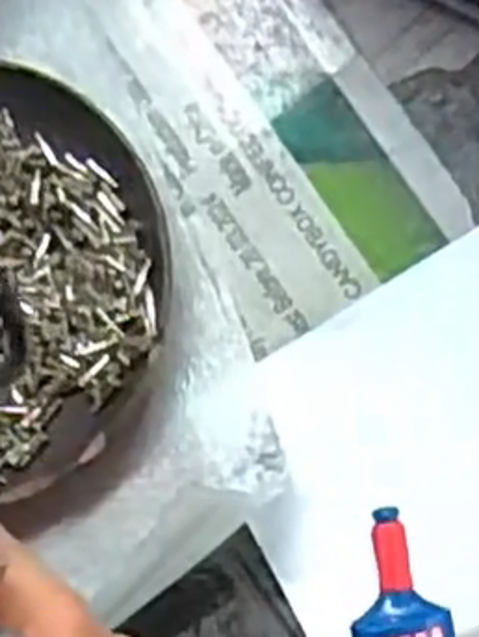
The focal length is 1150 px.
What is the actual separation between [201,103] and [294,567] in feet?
0.43

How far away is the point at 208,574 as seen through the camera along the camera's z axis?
0.982 feet

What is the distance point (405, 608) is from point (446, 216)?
0.367 feet

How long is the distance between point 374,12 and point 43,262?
0.11 metres

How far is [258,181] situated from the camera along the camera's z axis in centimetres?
32.3

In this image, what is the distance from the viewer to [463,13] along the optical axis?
315 millimetres

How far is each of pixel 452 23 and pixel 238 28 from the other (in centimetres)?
5.9

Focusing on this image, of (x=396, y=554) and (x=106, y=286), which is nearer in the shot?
(x=396, y=554)

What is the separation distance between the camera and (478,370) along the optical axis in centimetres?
30.4

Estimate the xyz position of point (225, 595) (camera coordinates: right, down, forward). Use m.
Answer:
(-0.004, 0.072, 0.298)

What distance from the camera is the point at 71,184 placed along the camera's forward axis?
322 mm

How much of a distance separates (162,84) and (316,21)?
1.81 inches

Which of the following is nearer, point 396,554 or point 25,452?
point 396,554

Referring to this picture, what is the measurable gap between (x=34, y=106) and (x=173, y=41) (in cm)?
4.3

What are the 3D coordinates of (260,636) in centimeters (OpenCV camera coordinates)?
(0.5, 8.3, 29.5)

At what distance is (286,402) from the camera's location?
311 mm

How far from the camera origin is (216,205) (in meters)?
0.32

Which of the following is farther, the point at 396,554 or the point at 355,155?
the point at 355,155

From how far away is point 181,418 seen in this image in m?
0.32

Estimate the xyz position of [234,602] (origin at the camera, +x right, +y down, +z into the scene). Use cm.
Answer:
(-0.2, 7.5, 29.9)

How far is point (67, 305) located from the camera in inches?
12.47
